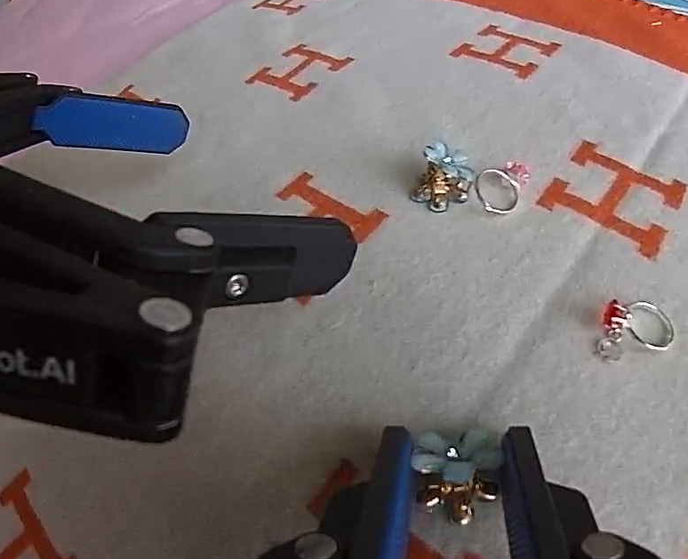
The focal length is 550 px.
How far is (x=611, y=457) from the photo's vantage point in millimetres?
116

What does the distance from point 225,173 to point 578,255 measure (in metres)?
0.144

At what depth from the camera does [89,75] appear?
676mm

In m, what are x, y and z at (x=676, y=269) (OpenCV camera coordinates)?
(0.103, -0.004, 0.146)

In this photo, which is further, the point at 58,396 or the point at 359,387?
the point at 359,387

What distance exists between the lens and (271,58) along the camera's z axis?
0.287 metres

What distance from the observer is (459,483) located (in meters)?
0.116

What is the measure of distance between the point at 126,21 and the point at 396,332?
2.854 ft

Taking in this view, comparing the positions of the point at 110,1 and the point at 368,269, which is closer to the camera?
the point at 368,269

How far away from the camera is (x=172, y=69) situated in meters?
0.309

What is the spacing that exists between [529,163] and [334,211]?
0.074 m

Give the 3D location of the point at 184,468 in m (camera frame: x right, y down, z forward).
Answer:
(-0.046, 0.051, 0.141)

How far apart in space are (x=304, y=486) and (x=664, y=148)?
17.8 centimetres

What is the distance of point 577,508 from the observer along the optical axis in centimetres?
8.4

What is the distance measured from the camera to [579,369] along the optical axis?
0.134m

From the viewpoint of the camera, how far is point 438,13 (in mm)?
288

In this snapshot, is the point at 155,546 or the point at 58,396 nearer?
the point at 58,396
